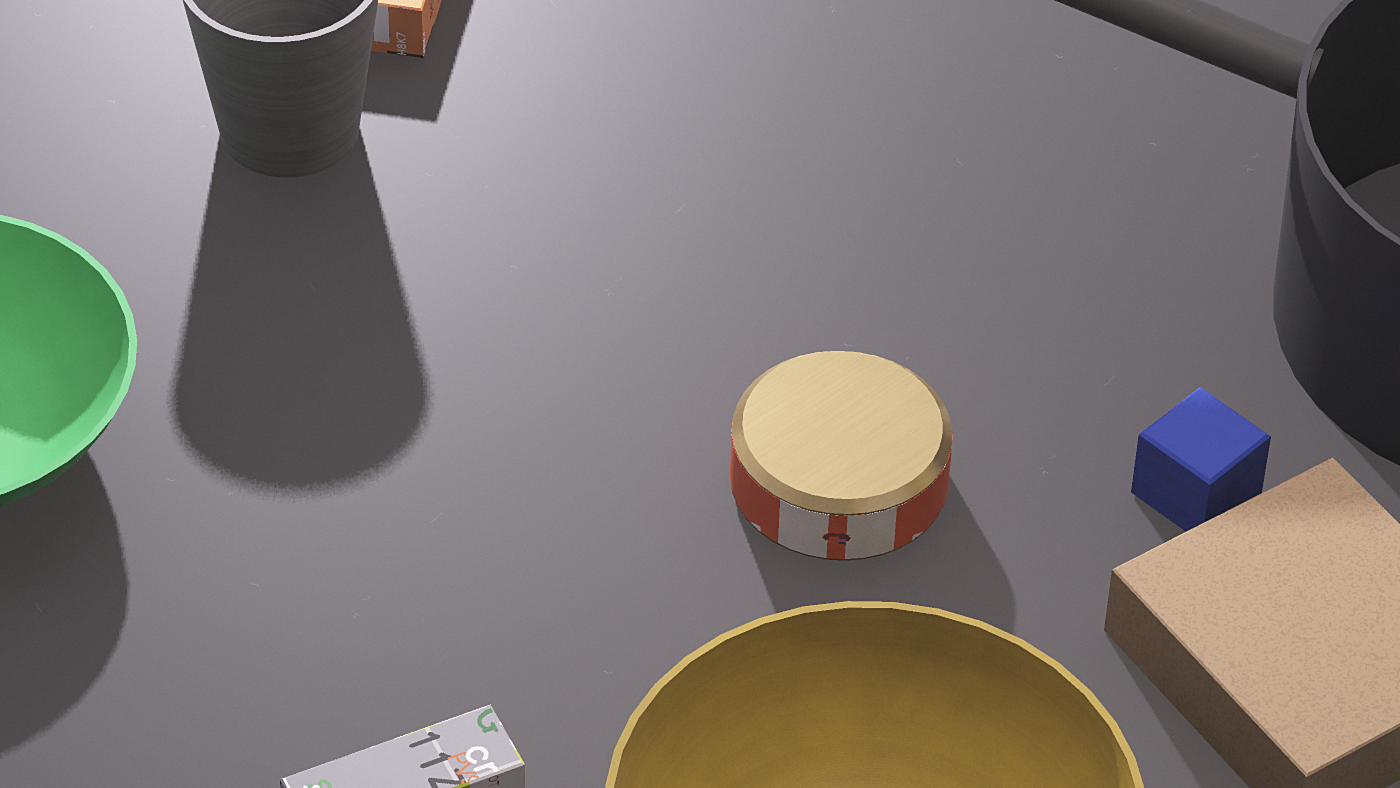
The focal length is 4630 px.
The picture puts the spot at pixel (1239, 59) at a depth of 181 centimetres.
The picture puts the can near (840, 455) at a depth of 177 centimetres.
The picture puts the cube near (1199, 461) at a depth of 177 centimetres.
